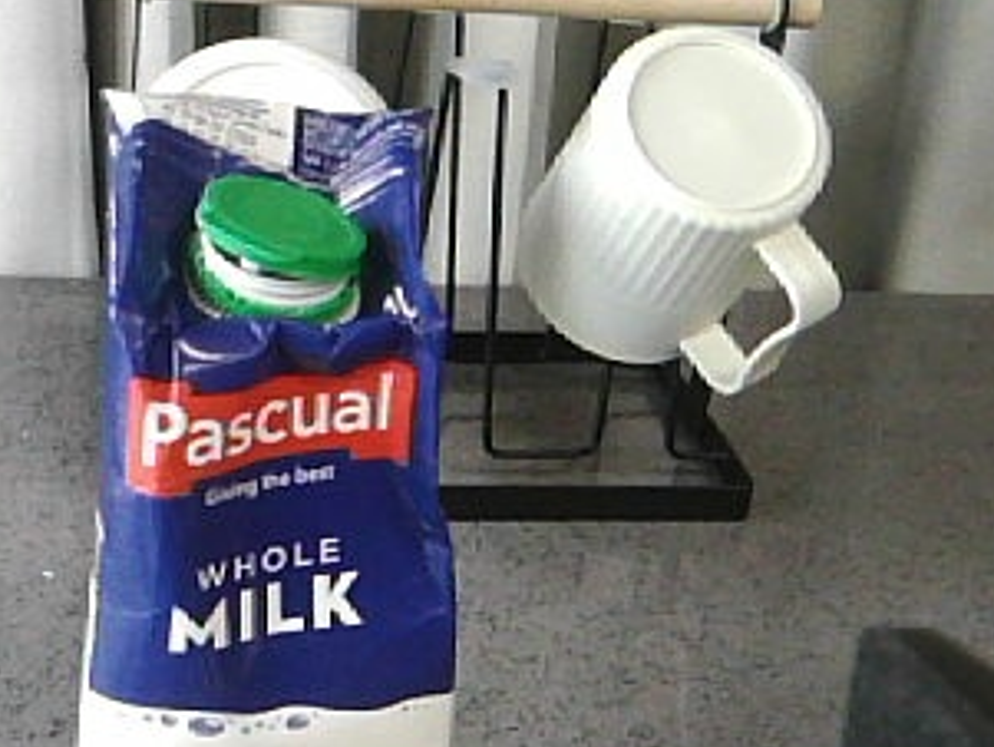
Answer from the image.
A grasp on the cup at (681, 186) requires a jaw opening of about 4 inches.
